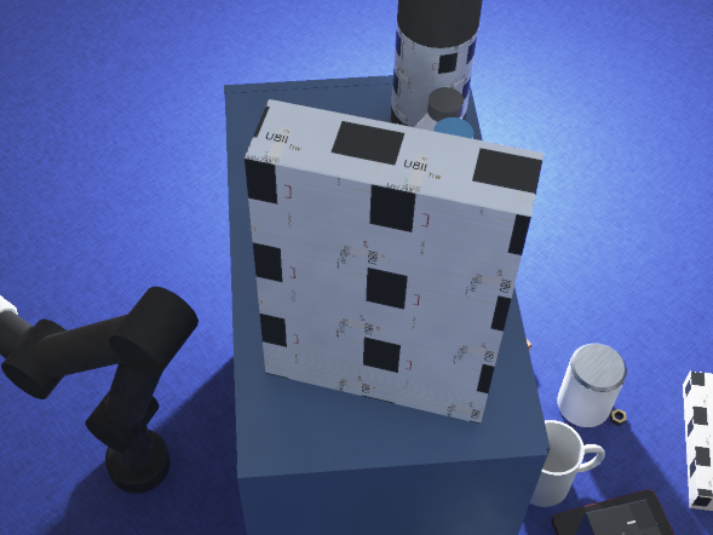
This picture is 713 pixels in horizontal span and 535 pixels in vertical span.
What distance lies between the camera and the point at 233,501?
1.423 m

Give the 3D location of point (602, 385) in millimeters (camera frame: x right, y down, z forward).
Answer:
(320, 154, 1411)

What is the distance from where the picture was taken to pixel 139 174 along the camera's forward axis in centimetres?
174.7

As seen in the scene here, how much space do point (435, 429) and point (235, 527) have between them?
1.869ft

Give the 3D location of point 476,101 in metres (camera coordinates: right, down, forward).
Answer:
(0.206, -0.286, 1.856)

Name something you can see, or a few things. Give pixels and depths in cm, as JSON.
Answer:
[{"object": "box", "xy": [385, 254], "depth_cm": 76.1}, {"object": "can", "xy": [591, 385], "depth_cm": 141.1}]

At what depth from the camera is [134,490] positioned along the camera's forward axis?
141.6cm

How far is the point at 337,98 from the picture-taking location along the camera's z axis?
3.751ft

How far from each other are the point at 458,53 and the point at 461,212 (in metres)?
0.326

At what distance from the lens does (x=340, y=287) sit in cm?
80.9

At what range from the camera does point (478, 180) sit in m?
0.705

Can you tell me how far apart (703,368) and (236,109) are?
2.678ft

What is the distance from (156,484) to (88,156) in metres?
0.609

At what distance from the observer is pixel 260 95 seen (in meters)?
1.144

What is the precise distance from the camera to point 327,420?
922mm
